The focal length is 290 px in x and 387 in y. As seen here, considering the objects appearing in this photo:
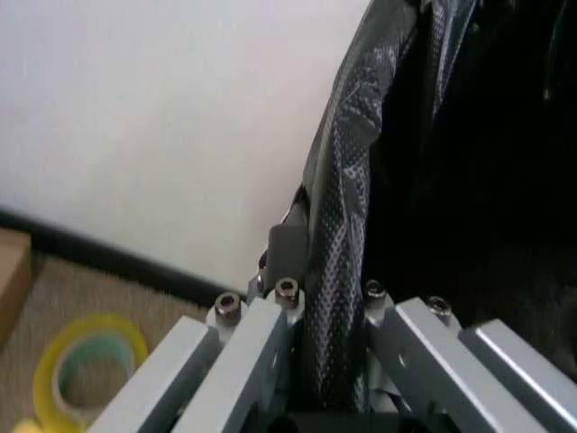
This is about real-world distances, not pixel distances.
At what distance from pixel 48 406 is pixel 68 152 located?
23.1 cm

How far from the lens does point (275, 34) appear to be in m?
0.330

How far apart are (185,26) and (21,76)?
0.200m

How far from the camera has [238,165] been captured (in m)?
0.403

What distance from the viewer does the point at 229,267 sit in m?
0.488

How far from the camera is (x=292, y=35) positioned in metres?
0.330

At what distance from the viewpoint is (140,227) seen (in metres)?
0.442

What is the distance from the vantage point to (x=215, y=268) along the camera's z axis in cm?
48.7

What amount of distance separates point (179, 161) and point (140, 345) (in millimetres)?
199

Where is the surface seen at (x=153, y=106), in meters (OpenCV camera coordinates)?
(-0.164, -0.104, 0.360)

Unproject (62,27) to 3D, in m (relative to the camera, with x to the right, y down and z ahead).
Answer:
(-0.244, -0.157, 0.315)

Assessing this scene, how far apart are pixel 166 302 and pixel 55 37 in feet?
0.990

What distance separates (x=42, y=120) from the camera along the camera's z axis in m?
0.360

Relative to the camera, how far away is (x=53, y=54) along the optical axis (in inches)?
12.89

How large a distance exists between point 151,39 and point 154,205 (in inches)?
6.83

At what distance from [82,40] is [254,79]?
0.193 meters

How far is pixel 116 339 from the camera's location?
1.311 feet

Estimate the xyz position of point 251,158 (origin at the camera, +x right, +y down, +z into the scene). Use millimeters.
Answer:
(-47, -62, 399)
